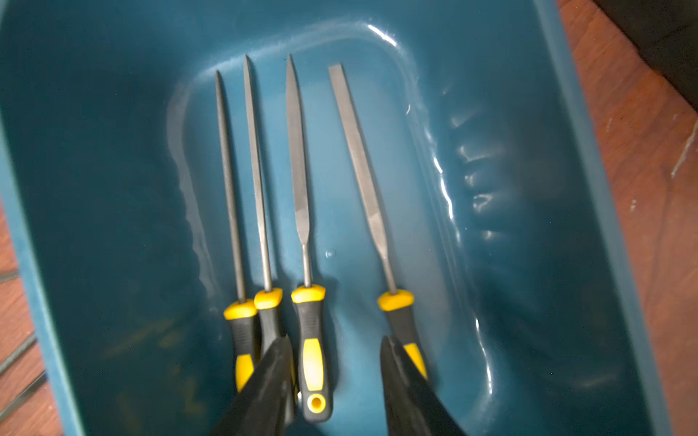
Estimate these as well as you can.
Work out how far left or right the blue storage box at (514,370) is from the claw.
0.083 meters to the right
How far forward along the gripper's axis does the blue storage box sit relative to the gripper's fingertips?
approx. 0.012 meters
